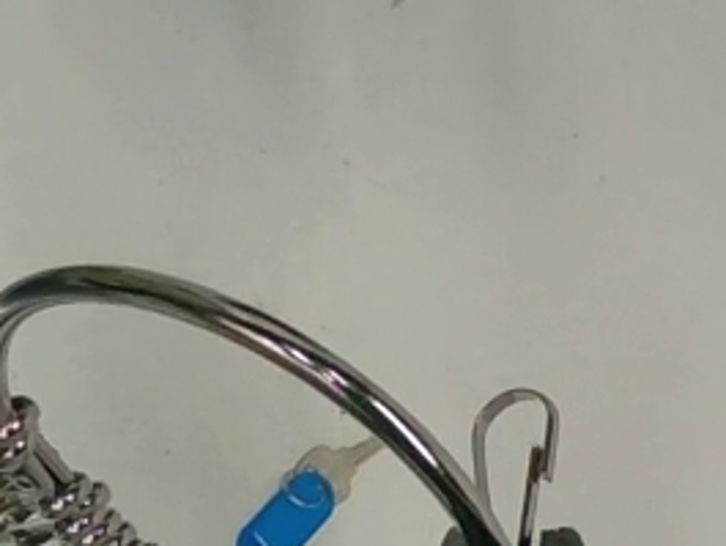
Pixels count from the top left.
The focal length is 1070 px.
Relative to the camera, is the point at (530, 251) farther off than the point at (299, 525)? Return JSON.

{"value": true}

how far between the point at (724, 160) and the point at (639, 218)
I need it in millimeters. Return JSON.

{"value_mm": 94}

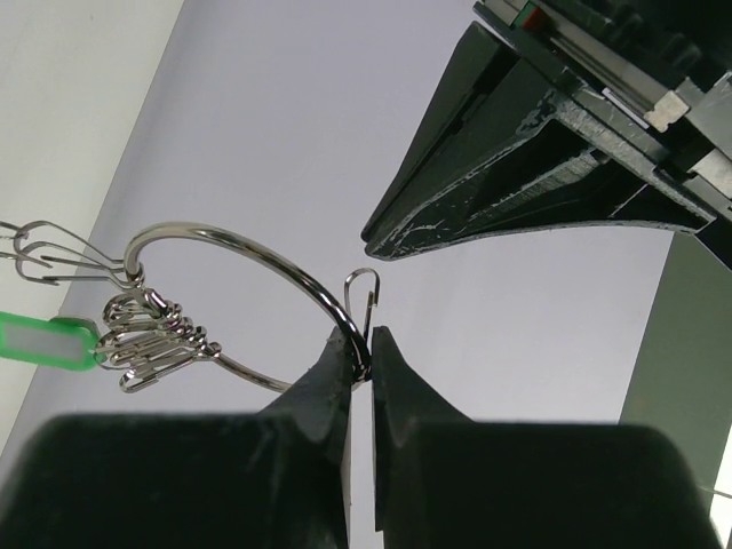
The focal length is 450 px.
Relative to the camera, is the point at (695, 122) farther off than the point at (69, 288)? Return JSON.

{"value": false}

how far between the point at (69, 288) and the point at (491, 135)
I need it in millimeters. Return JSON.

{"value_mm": 715}

